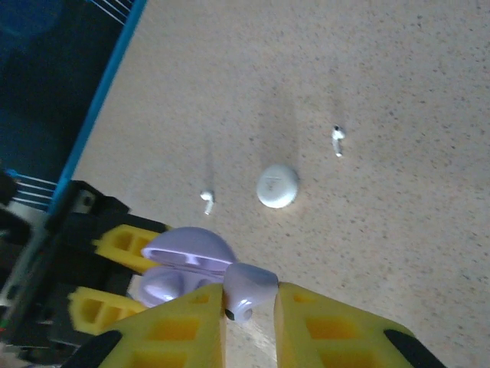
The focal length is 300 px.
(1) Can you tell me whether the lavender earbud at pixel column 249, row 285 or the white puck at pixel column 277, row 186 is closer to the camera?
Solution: lavender earbud
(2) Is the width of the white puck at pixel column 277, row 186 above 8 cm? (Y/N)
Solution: N
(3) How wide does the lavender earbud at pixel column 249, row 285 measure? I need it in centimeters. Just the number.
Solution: 1.3
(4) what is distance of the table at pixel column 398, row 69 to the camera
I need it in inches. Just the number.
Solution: 11.9
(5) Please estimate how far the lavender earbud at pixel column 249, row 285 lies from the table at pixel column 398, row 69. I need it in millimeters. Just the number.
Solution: 306
